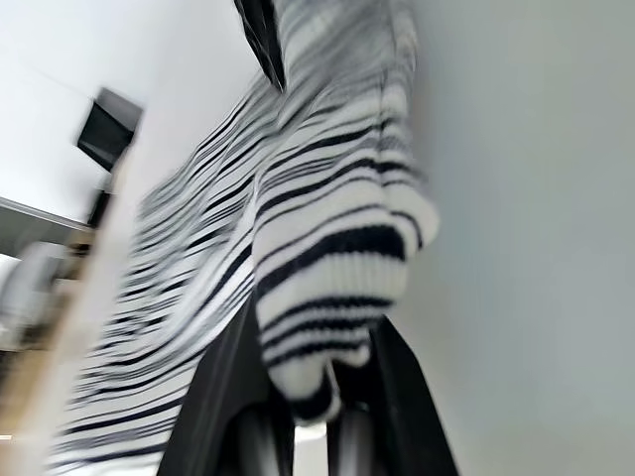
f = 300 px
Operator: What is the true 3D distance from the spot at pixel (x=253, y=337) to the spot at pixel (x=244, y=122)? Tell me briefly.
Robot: About 6.9 inches, straight-line.
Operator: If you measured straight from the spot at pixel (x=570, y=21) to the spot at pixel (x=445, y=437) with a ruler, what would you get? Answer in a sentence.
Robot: It's about 5.0 inches.
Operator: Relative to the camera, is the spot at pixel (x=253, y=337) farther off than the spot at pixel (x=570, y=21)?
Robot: no
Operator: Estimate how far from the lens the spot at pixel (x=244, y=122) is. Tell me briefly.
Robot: About 7.8 inches from the camera.
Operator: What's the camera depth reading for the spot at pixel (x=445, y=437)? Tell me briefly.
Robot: Maybe 2.2 inches.
